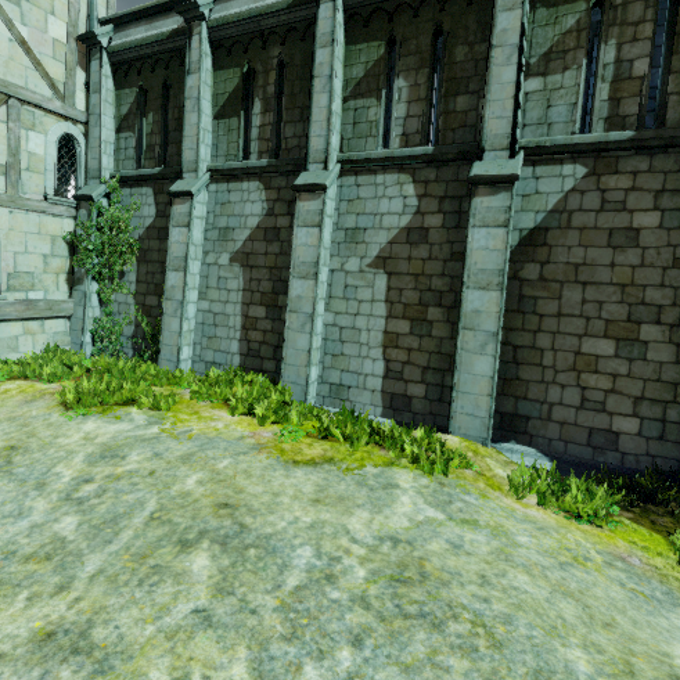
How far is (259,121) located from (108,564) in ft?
32.7

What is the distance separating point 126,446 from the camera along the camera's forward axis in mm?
6679

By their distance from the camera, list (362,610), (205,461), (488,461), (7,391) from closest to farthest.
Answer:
1. (362,610)
2. (205,461)
3. (488,461)
4. (7,391)

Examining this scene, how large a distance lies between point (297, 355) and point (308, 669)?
6.95 m

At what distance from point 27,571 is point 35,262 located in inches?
406

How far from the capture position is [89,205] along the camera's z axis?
1222 centimetres

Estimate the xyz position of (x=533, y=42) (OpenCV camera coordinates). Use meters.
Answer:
(3.58, -5.57, 8.26)

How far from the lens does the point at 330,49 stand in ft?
30.5

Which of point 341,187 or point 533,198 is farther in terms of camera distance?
point 341,187

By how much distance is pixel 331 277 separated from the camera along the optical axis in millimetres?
10010

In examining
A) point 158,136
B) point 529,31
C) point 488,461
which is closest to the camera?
point 488,461

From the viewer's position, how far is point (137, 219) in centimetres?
1224

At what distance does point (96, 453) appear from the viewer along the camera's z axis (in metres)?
6.49

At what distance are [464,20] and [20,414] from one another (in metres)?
11.5

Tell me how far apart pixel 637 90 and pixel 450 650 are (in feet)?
29.4

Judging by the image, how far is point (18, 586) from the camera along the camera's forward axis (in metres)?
3.91

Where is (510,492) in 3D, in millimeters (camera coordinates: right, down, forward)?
(2471, 2217, 6912)

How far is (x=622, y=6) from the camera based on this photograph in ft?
25.4

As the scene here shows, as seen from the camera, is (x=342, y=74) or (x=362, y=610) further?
(x=342, y=74)

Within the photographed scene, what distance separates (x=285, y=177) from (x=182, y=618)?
9.22 m

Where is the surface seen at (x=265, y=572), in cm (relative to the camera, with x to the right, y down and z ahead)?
(-69, 208, 408)

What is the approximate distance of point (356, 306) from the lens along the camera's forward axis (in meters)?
9.78
